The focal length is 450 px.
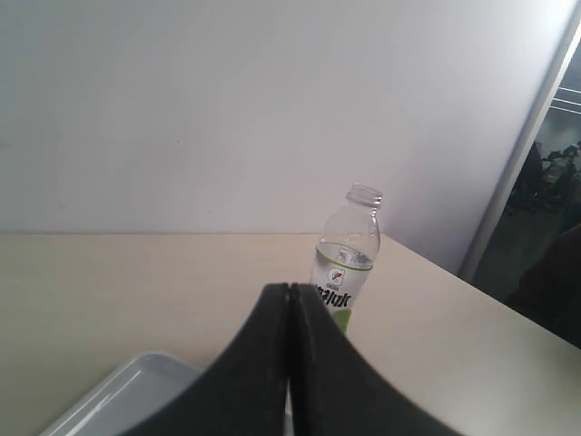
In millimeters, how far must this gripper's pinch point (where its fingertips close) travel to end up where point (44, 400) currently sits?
369

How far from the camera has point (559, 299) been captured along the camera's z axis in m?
0.871

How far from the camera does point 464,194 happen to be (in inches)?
46.96

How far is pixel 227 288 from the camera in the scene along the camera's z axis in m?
0.652

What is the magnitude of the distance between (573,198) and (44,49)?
193.3 centimetres

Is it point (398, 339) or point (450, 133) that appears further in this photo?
point (450, 133)

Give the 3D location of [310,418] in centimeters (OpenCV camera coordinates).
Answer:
(0.3, 3.2, 6.5)

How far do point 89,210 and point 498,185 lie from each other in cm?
105.6

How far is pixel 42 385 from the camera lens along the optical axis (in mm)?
401

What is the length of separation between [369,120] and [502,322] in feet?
1.467

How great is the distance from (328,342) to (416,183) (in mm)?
1031

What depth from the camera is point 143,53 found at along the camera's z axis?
0.629 m

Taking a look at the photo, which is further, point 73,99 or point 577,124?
point 577,124

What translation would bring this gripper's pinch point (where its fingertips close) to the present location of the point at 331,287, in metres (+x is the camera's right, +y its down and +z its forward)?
(0.046, 0.069, 0.381)

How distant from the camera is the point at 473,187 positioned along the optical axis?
120.2cm

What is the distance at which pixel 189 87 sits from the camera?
26.89 inches

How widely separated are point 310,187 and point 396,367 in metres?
0.418

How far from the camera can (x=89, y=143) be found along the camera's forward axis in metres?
0.640

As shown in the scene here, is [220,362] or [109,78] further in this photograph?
[109,78]

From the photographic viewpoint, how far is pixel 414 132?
0.995 m

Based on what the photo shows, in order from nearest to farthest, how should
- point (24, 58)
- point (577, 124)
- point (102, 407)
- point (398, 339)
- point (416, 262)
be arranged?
point (102, 407), point (24, 58), point (398, 339), point (416, 262), point (577, 124)

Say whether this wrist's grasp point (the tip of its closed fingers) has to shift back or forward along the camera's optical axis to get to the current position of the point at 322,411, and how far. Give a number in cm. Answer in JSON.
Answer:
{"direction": "back", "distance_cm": 5.5}

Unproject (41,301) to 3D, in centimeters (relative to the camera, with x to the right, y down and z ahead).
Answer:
(-28.2, 11.8, 51.4)

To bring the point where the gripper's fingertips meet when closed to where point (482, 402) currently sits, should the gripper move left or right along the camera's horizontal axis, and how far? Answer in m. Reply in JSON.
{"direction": "right", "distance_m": 0.233}

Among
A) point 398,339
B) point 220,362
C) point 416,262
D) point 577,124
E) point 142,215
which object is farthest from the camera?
point 577,124

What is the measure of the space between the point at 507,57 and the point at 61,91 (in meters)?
0.948

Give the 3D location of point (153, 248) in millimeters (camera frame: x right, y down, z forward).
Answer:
(-215, 81, 715)
